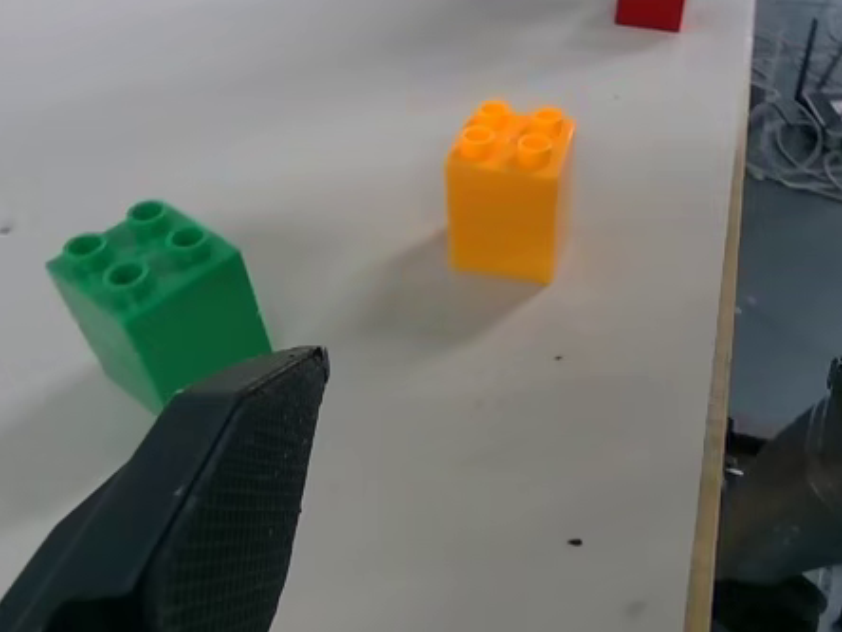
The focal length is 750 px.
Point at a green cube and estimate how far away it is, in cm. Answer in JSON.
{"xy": [158, 297], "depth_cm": 16.5}
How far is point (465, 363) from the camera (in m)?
0.194
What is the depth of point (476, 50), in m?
0.322
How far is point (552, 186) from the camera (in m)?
0.202
